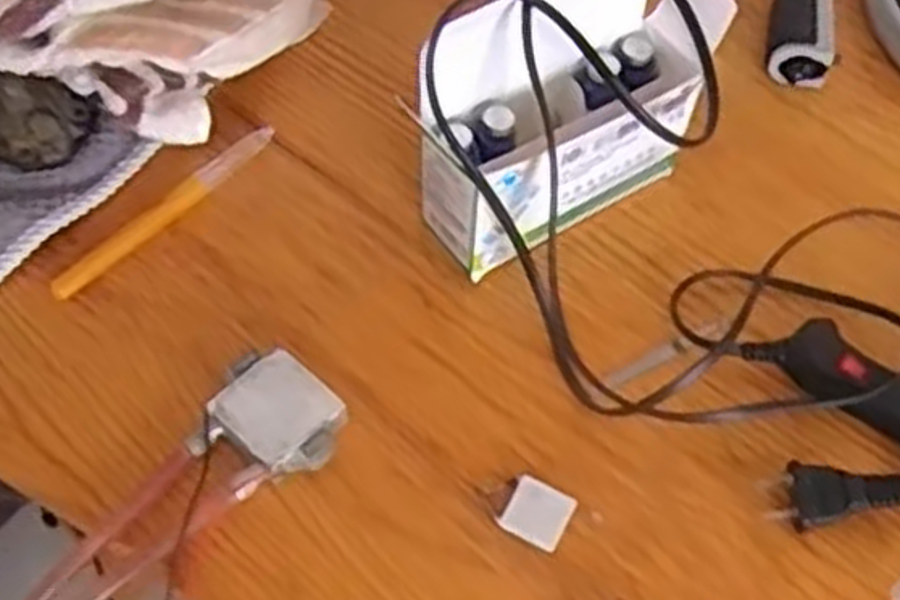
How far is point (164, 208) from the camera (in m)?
0.528
